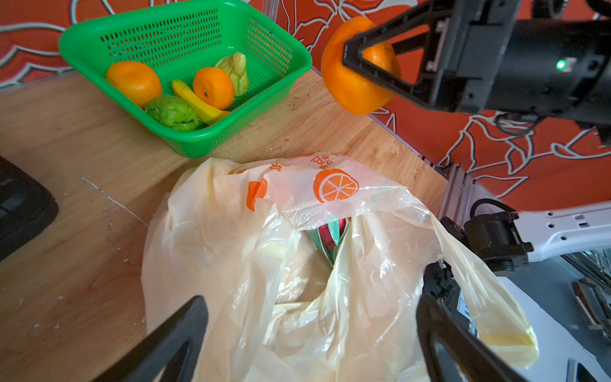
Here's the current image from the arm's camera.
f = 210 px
Q: Looking at this image, which object is farther from the gripper's fingertips: the pink-and-green dragon fruit at x=330, y=231 or the loose handle strip at x=479, y=290?
A: the pink-and-green dragon fruit
Q: On screen, relative to the big orange at x=350, y=86, is the pink-and-green dragon fruit at x=330, y=231 up or down?
A: down
Q: The big orange at x=350, y=86 left or right of gripper?
A: right
